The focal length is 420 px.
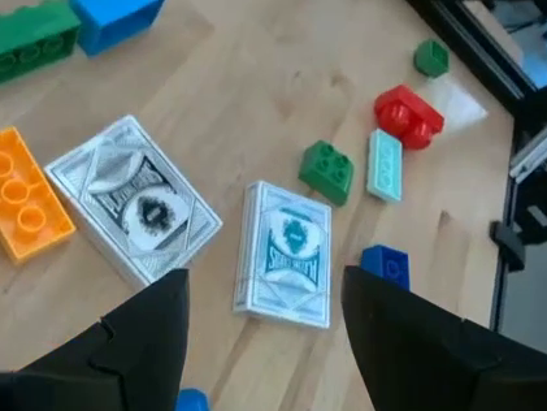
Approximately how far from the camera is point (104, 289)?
0.23 meters

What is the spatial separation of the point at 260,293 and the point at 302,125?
16.3 centimetres

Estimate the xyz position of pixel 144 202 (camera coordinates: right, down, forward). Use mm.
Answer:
(-75, -2, 238)

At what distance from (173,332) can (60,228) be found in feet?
0.49

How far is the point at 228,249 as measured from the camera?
0.929 ft

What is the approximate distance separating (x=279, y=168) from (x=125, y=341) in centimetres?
27.6

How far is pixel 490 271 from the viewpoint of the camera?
45.9 centimetres

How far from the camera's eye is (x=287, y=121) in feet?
1.17

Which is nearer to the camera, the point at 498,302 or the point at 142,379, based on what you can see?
the point at 142,379

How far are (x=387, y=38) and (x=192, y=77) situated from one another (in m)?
0.28

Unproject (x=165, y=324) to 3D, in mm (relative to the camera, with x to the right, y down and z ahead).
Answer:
(-21, 23, 79)

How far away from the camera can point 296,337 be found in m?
0.29

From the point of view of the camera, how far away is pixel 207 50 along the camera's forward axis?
1.087 ft

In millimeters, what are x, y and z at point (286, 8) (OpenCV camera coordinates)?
(11, -189, 407)

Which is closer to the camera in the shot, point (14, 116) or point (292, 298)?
point (14, 116)

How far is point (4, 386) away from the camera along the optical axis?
1.28 inches

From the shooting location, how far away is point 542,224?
0.71 metres

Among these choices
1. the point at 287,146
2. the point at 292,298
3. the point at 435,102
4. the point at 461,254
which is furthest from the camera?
the point at 435,102

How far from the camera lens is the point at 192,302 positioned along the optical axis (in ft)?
0.84

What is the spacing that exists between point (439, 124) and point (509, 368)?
40.7 centimetres

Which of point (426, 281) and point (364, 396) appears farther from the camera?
point (426, 281)

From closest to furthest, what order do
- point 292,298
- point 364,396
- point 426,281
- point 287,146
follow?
point 292,298
point 364,396
point 287,146
point 426,281

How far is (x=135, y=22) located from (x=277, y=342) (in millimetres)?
240
